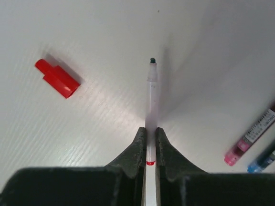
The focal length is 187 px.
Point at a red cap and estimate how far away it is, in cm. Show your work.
Pixel: (57, 78)
Edge pixels: (38, 61), (73, 92)
Apparent size = √((73 - 38)² + (92 - 61)²) = 47 px
Physical size ≈ 3.4 cm
Depth = focal length · physical size / apparent size = 187 · 3.4 / 47 = 13.5 cm
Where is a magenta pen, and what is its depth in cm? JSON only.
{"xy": [267, 119], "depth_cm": 14.7}
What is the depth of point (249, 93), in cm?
14.7
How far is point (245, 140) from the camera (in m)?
0.157
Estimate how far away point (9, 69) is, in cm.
15.2
